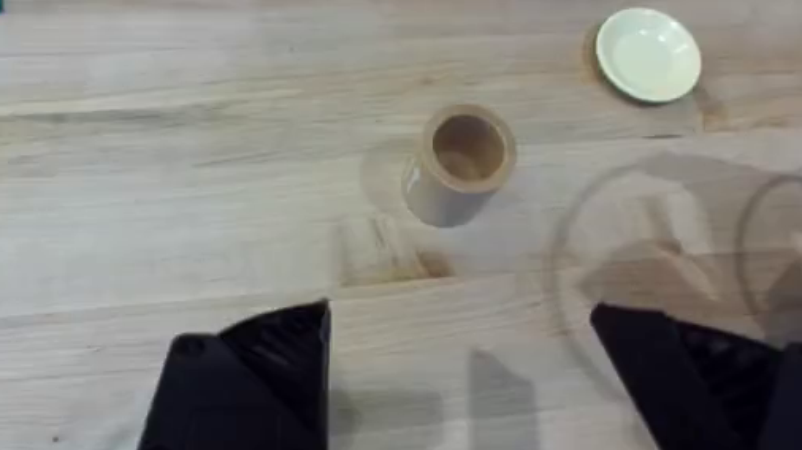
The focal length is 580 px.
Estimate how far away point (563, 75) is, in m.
0.43
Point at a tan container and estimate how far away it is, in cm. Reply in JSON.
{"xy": [466, 159], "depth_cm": 37.4}
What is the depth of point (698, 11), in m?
0.45
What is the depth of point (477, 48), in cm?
42.8
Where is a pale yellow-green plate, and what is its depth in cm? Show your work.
Location: (650, 54)
Edges: (595, 56), (699, 56)
Apparent span = 699 − 595 = 104 px
Actual span ≈ 8.1 cm
Distance = focal length × actual span / apparent span = 580 × 8.1 / 104 = 45.2 cm
